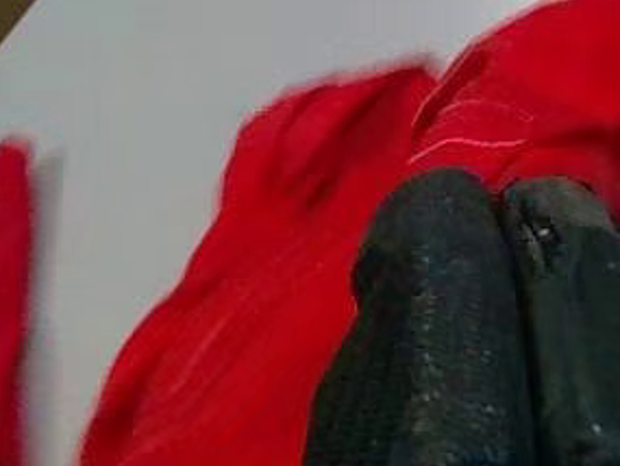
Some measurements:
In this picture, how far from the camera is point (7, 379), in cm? Point (7, 379) sits about 41 cm away.
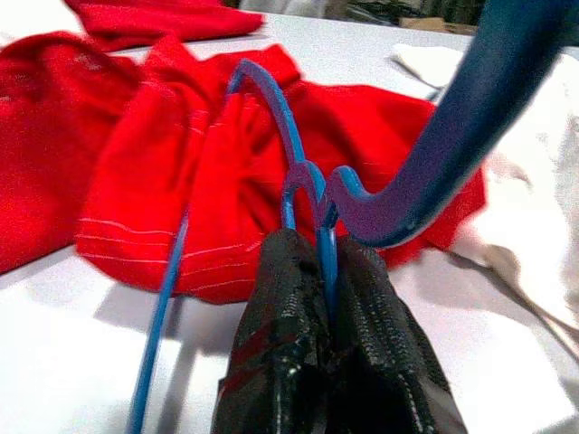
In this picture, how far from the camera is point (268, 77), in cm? Point (268, 77) sits about 17 cm away.
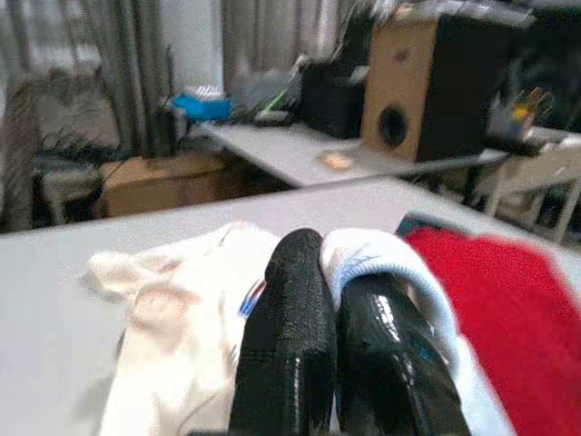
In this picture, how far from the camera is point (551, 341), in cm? Point (551, 341) sits about 23 cm away.
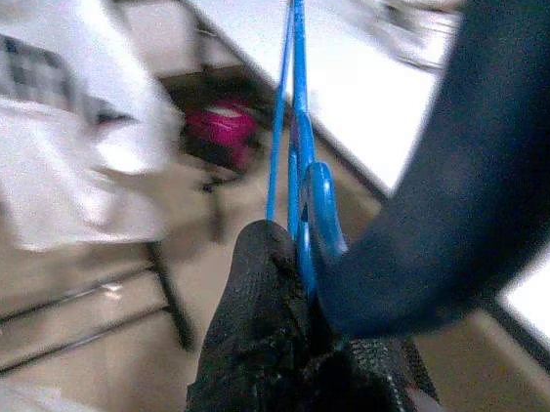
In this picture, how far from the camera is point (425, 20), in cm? Point (425, 20) sits about 46 cm away.
